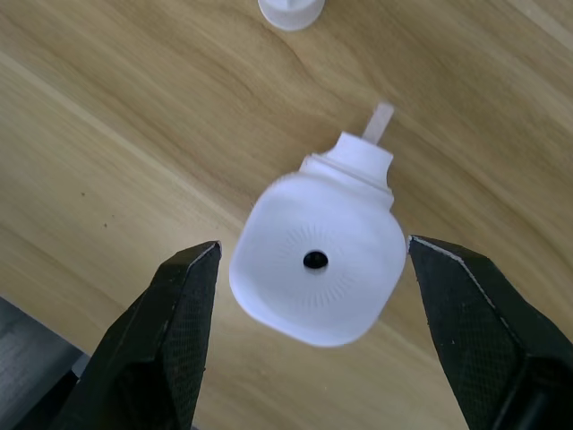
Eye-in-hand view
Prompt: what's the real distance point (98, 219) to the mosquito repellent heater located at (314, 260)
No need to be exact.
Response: 103 millimetres.

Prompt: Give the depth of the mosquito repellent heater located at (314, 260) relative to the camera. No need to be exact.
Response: 106 millimetres.

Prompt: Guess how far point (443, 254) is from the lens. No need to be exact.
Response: 85 millimetres.

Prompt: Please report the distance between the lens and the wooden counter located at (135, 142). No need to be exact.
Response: 146 millimetres.

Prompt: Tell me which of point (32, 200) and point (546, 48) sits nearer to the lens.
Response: Point (546, 48).

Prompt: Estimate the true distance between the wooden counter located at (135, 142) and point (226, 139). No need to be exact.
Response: 39 millimetres.

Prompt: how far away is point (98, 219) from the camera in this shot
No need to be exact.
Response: 152 millimetres.

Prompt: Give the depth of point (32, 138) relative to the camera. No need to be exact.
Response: 148 millimetres.

